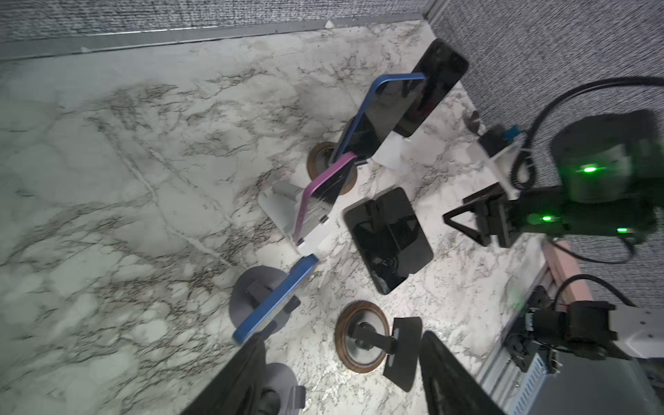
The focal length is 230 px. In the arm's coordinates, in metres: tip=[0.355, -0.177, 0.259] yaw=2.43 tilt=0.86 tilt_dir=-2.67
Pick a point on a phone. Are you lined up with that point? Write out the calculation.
Phone: pixel (443, 65)
Going straight down, the gripper lands at: (263, 310)
Offset right in the picture ≈ 0.210 m
Offset up in the picture ≈ 0.328 m
Picture right, in the arm's axes = (cos(yaw), sin(yaw)) = (cos(2.43), sin(2.43)) = (-0.757, 0.653)
Picture up, in the arm's axes = (-sin(yaw), cos(yaw)) = (-0.653, -0.757)
Move = offset right * picture right + offset up * picture up = 0.210 * (-0.757, 0.653) + 0.328 * (-0.653, -0.757) = (-0.373, -0.111) m
Goal = tip + move = (0.355, -0.177) + (-0.373, -0.111) = (-0.018, -0.288) m
Distance to move = sqrt((-0.373)^2 + (-0.111)^2) = 0.389 m
Lined up (within 0.02 m)? 0.389 >= 0.02, so no
